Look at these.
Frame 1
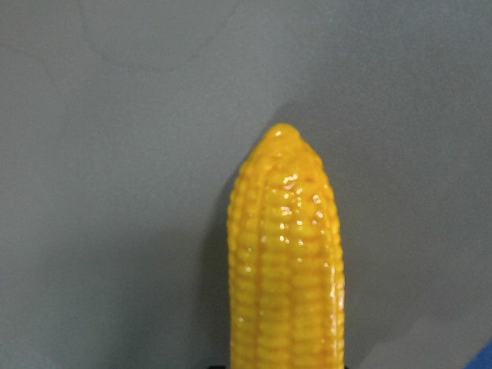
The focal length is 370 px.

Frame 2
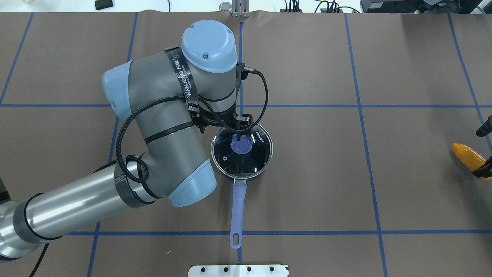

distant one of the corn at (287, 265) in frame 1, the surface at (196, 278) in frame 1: The surface at (196, 278) in frame 1
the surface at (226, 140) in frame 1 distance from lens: 14 cm
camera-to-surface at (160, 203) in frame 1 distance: 15 cm
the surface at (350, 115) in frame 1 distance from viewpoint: 14 cm
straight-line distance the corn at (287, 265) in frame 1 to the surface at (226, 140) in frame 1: 5 cm
